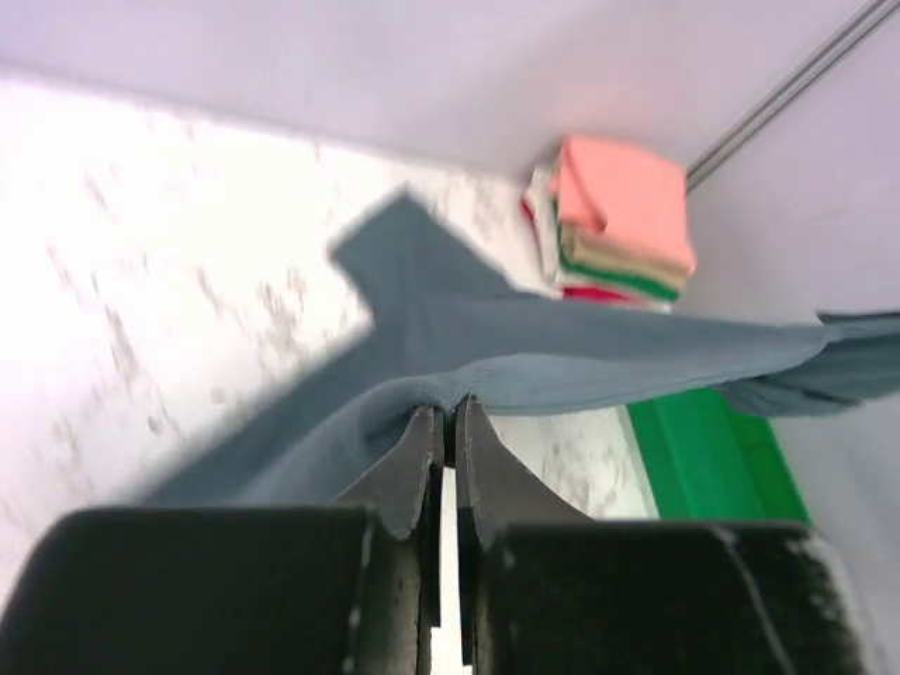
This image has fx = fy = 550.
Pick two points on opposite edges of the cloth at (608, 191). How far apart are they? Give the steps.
Physical size ≈ 22.4 cm
Endpoints: (556, 174), (685, 218)
Apparent size = √((685 - 556)² + (218 - 174)²) = 136 px
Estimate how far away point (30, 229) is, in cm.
54.1
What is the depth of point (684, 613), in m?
0.030
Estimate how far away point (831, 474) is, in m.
0.811
